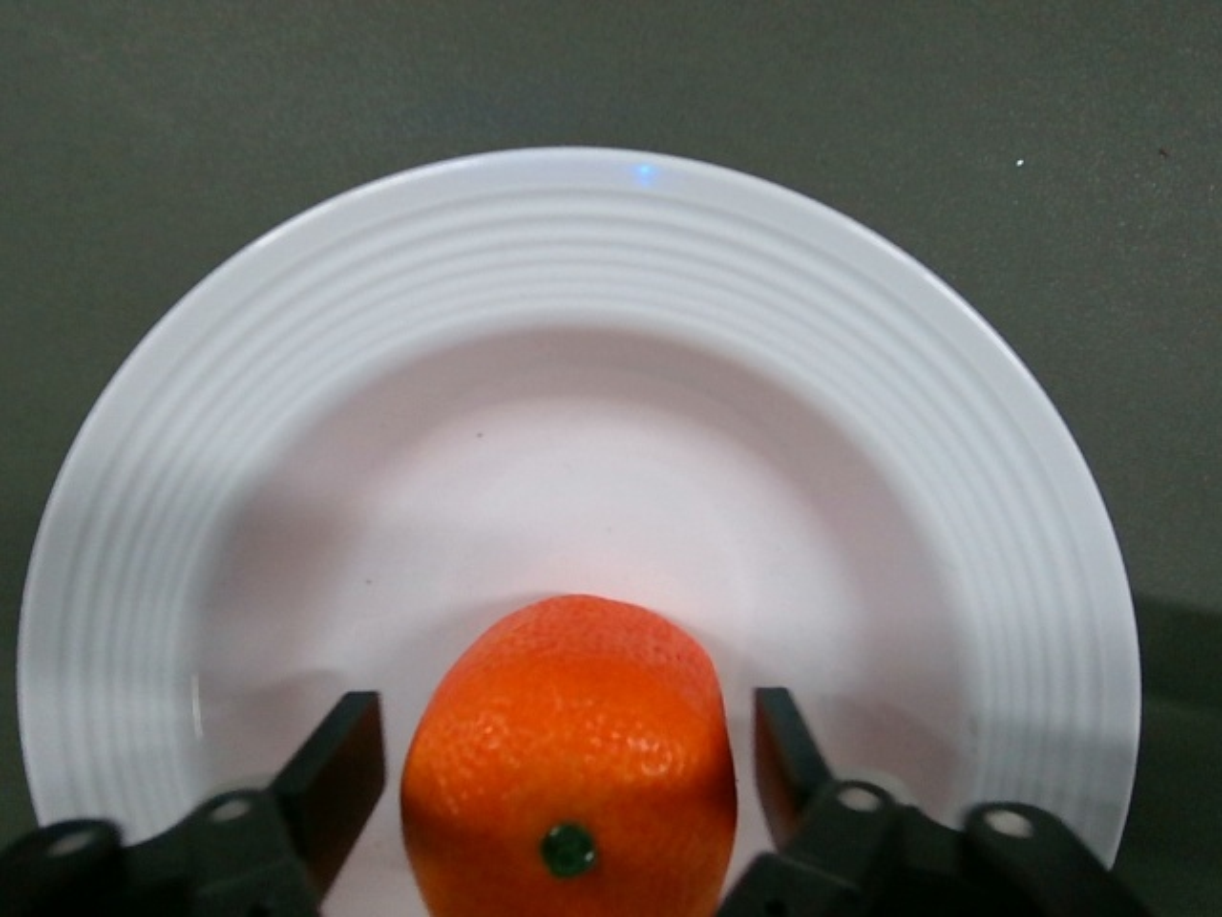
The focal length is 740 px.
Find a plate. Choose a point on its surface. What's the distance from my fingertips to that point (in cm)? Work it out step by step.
Where the fingertips would meet: at (570, 746), depth ≈ 16.4 cm
Plate: at (503, 381), depth ≈ 15.4 cm
Ahead = object depth − fingertip depth = 15.4 − 16.4 = -1.0 cm
Right of the fingertips ≈ -1.3 cm
Down from the fingertips ≈ -8.0 cm
Distance = √(ahead² + right² + down²) = √((-1.0)² + (-1.3)² + (-8.0)²) = 8.2 cm
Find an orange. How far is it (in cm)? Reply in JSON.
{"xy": [566, 791], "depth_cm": 12.1}
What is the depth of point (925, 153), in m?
0.164
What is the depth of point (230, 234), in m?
0.171
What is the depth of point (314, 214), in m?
0.136
